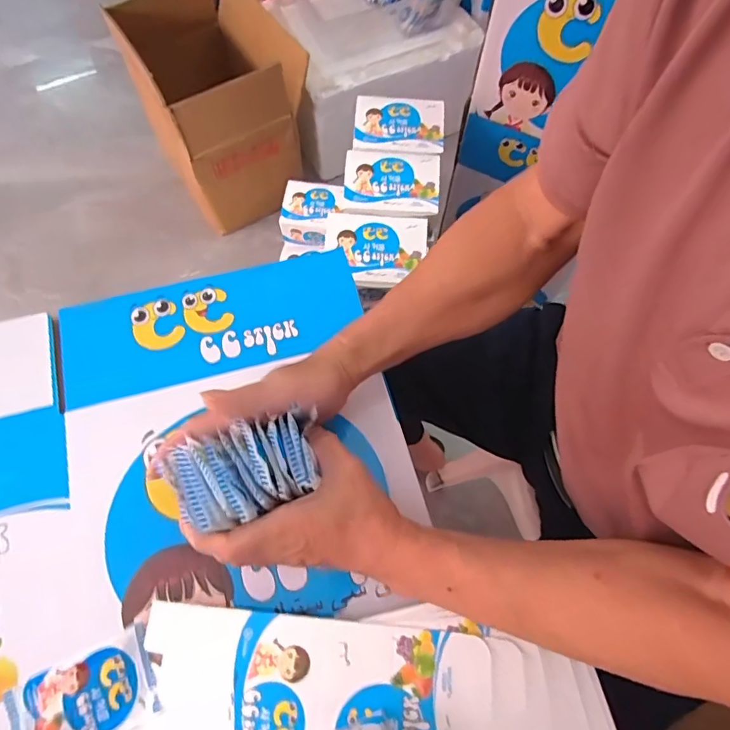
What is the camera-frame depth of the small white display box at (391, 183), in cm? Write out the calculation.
Opposite edges: (343, 181), (439, 186)
Physical size across the line of sight ≈ 14.4 cm
Size in pixels = √((439 − 343)² + (186 − 181)²) = 96 px
Focal length ≈ 490 px
Depth = focal length × physical size / size in pixels = 490 × 14.4 / 96 = 73.5 cm
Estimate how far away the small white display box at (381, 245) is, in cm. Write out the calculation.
Opposite edges: (323, 247), (427, 247)
Physical size across the line of sight ≈ 14.4 cm
Size in pixels = 427 − 323 = 104 px
Depth = focal length × physical size / size in pixels = 490 × 14.4 / 104 = 67.8 cm
